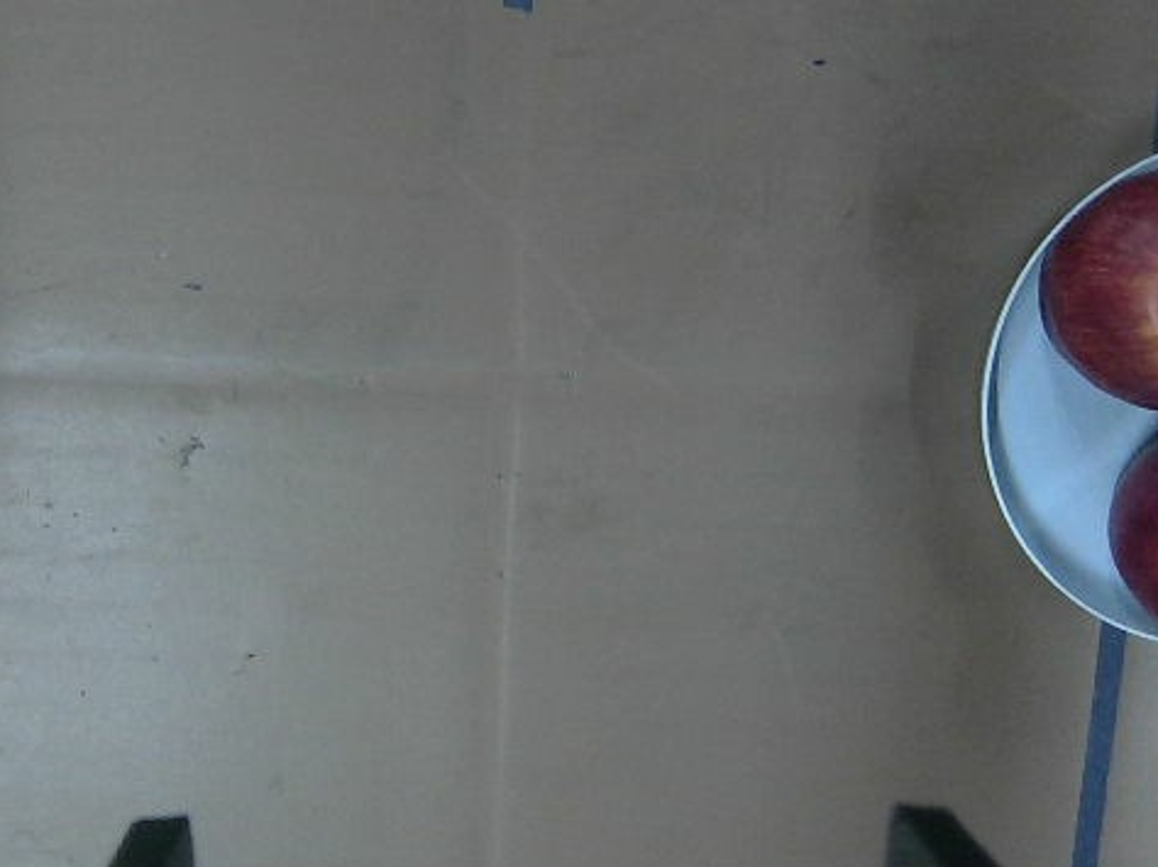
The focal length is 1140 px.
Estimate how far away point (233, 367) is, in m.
0.422
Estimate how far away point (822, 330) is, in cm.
41.9
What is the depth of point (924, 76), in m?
0.406
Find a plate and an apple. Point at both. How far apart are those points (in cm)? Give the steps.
Plate: at (1061, 440), depth ≈ 41.5 cm
Apple: at (1137, 264), depth ≈ 34.9 cm
Difference in the image plane ≈ 5.6 cm
Depth difference = 41.5 − 34.9 = 6.6 cm
Distance = √(difference in the image plane² + depth difference²) = √(5.6² + 6.6²) = 8.7 cm
